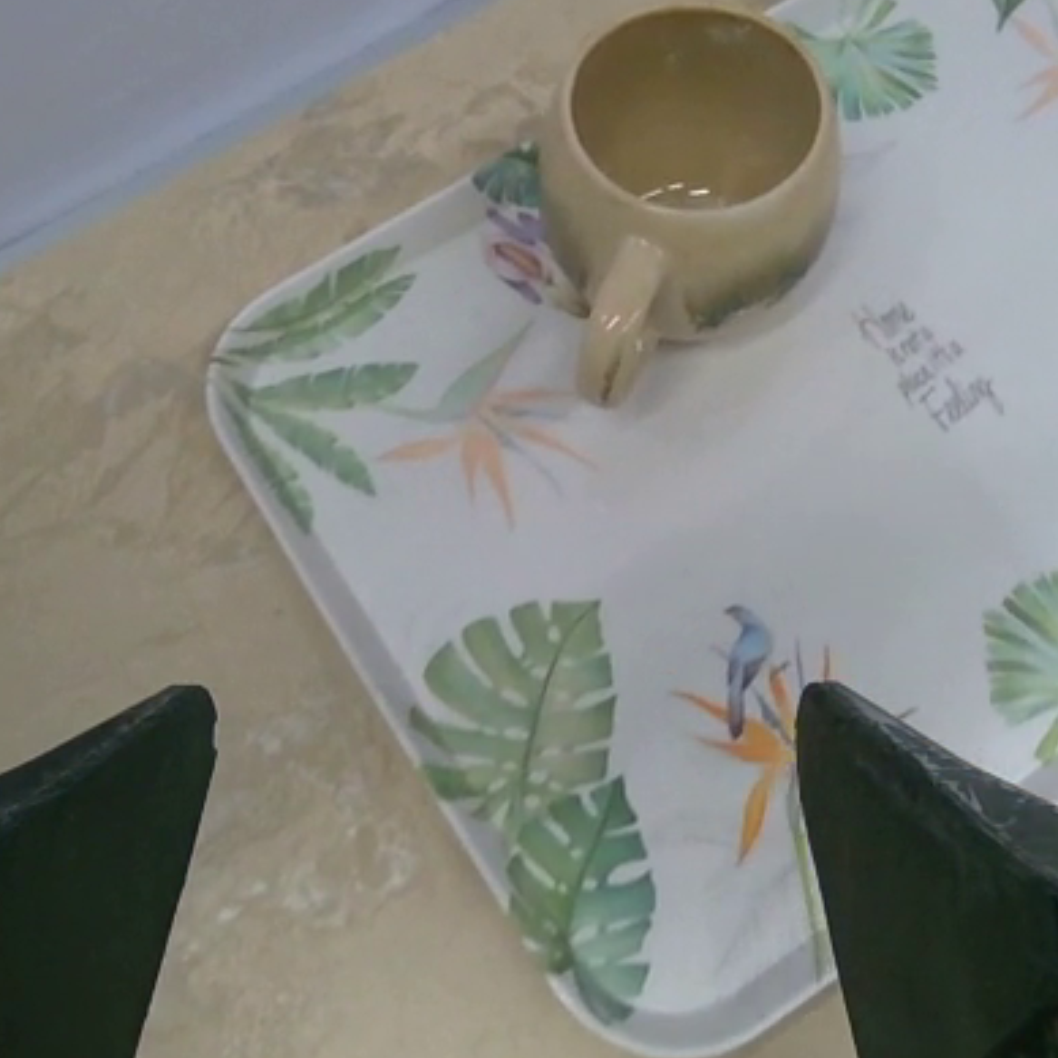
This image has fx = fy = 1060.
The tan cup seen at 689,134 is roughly 0.096 meters across.
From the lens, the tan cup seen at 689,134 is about 0.376 meters away.
